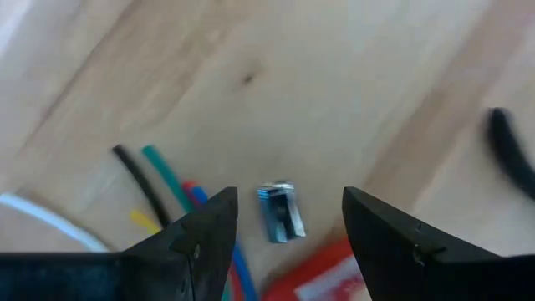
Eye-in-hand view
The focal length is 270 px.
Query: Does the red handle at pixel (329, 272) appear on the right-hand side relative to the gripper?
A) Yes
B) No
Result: A) Yes
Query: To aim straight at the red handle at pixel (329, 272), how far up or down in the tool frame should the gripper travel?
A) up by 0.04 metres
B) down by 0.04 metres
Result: B) down by 0.04 metres
